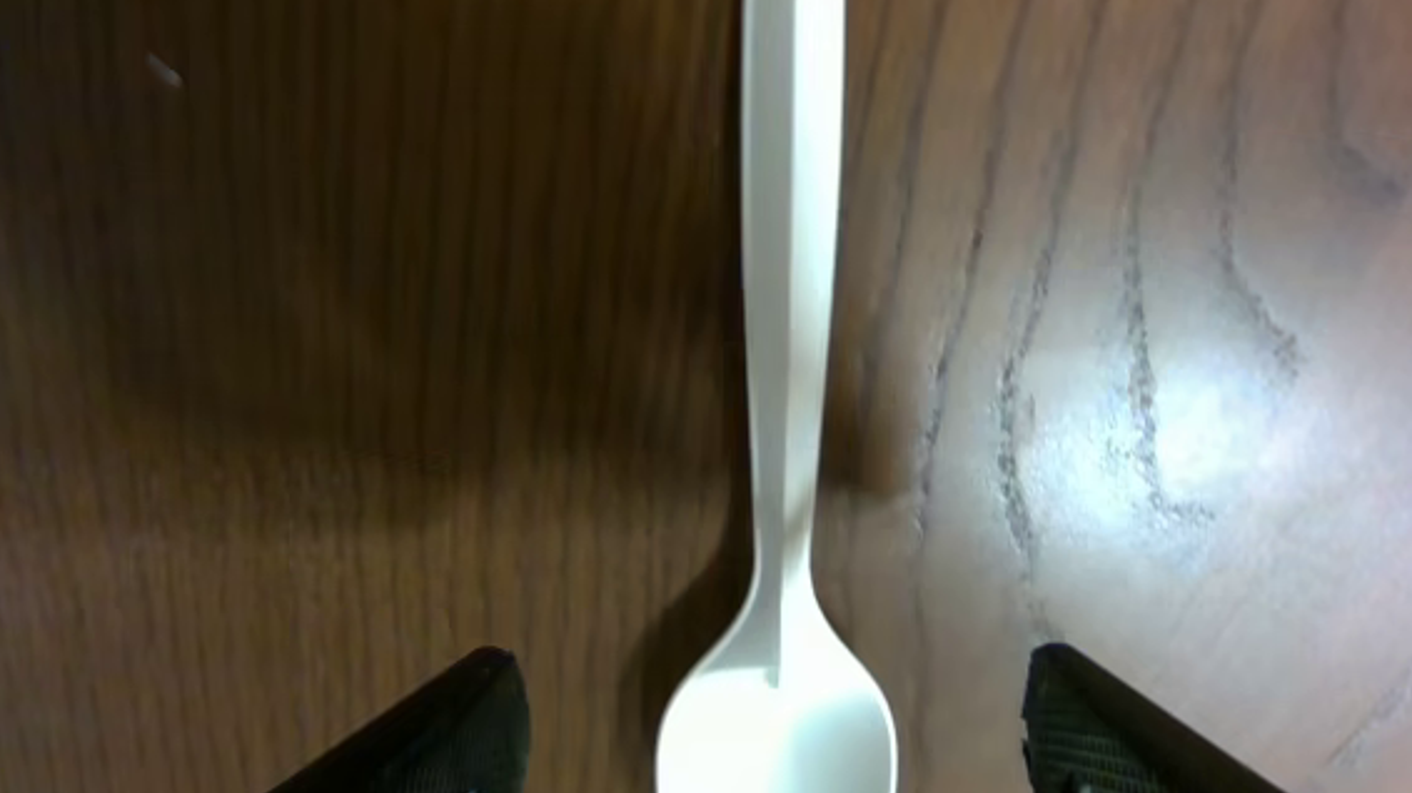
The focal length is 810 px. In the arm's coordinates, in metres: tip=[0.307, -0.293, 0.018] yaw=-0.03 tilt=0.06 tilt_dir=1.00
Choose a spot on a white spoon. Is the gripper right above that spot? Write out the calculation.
White spoon: at (777, 739)
Where the gripper would land: (755, 597)
Offset right in the image ≈ 0.004 m
Offset up in the image ≈ -0.027 m
Image right, in the arm's axes = (cos(yaw), sin(yaw)) = (cos(-0.03), sin(-0.03)) = (1.000, -0.030)
Image up, in the arm's axes = (-sin(yaw), cos(yaw)) = (0.030, 1.000)
Move = offset right × image right + offset up × image up = 0.004 × (1.000, -0.030) + (-0.027) × (0.030, 1.000) = (0.003, -0.027) m
Goal = tip + move = (0.307, -0.293) + (0.003, -0.027) = (0.310, -0.320) m
Distance to move = √(0.003² + (-0.027)²) = 0.027 m
Lined up (within 0.02 m)? 0.027 ≥ 0.02, so no
